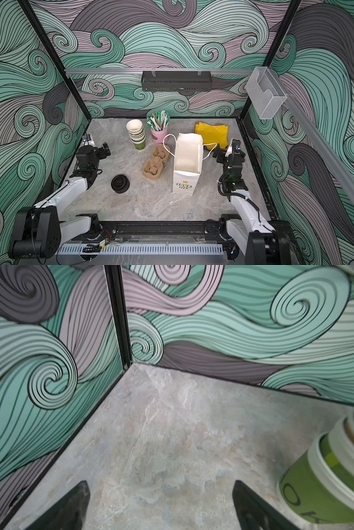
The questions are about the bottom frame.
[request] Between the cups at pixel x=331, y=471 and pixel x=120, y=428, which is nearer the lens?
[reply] It's the cups at pixel x=331, y=471.
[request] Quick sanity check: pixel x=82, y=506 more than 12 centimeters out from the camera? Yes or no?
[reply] no
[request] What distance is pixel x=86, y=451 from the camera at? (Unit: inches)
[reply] Approximately 10.7 inches.
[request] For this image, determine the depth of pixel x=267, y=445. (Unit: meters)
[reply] I'd say 0.325 meters.
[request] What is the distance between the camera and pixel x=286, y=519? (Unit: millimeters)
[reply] Roughly 68 millimeters.
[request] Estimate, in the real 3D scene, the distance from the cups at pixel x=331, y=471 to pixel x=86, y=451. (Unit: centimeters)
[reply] 35.8 centimeters
